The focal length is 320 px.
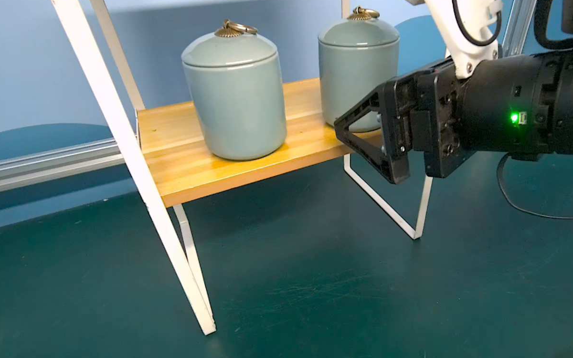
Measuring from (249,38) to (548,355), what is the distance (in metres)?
0.370

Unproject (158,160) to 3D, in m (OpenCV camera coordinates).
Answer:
(-0.108, -0.013, 0.306)

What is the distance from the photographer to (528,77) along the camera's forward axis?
16.1cm

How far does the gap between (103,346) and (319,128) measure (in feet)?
0.962

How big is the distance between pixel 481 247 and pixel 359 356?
20.7 cm

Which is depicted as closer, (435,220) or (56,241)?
(435,220)

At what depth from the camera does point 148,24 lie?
1.712ft

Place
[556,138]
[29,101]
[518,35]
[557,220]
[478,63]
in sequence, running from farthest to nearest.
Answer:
[518,35]
[29,101]
[557,220]
[478,63]
[556,138]

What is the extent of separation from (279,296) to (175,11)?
41.6cm

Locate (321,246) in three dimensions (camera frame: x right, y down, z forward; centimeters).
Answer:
(4.6, 8.2, 40.0)

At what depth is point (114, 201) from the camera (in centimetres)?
53.7

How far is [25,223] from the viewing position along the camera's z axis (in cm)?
51.9

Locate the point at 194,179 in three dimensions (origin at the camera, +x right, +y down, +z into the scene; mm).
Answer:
(-71, 2, 274)

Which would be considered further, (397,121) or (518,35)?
(518,35)

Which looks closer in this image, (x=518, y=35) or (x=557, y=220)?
(x=557, y=220)

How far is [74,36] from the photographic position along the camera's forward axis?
204 mm

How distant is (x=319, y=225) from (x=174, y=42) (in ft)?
1.133

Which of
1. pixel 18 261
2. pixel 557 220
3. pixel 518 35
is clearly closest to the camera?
pixel 557 220

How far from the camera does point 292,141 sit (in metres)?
0.309

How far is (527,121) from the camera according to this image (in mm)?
159

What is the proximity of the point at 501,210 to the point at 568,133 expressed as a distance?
0.313m

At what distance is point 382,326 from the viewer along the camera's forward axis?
303 millimetres

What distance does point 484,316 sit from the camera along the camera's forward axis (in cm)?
29.4
